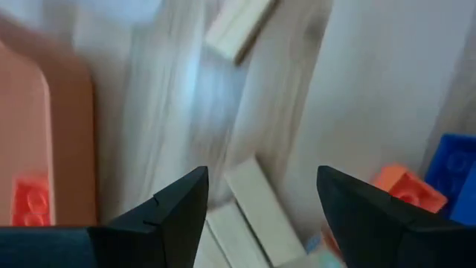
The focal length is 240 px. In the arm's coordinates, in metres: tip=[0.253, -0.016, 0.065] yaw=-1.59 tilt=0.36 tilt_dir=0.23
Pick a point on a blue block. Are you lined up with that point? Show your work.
Blue block: pixel (454, 177)
Going straight down, the gripper lands at: (262, 162)
Error right in the image ≈ 0.116 m
Error up in the image ≈ -0.007 m
Image right, in the arm's axes = (cos(yaw), sin(yaw)) = (cos(-1.59), sin(-1.59)) = (-0.019, -1.000)
Image up, in the arm's axes = (-sin(yaw), cos(yaw)) = (1.000, -0.019)
Move = error right * image right + error up * image up = 0.116 * (-0.019, -1.000) + (-0.007) * (1.000, -0.019) = (-0.009, -0.116) m
New position = tip + move = (0.253, -0.016) + (-0.009, -0.116) = (0.244, -0.132) m
Distance to move = sqrt((-0.009)^2 + (-0.116)^2) = 0.116 m
Lined up (within 0.02 m)? 0.116 >= 0.02, so no
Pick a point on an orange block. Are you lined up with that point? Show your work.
Orange block: pixel (407, 189)
Going straight down, the gripper lands at: (262, 162)
Error right in the image ≈ 0.089 m
Error up in the image ≈ -0.014 m
Image right, in the arm's axes = (cos(yaw), sin(yaw)) = (cos(-1.59), sin(-1.59)) = (-0.019, -1.000)
Image up, in the arm's axes = (-sin(yaw), cos(yaw)) = (1.000, -0.019)
Move = error right * image right + error up * image up = 0.089 * (-0.019, -1.000) + (-0.014) * (1.000, -0.019) = (-0.016, -0.089) m
New position = tip + move = (0.253, -0.016) + (-0.016, -0.089) = (0.237, -0.105) m
Distance to move = sqrt((-0.016)^2 + (-0.089)^2) = 0.090 m
Lined up (within 0.02 m)? 0.090 >= 0.02, so no
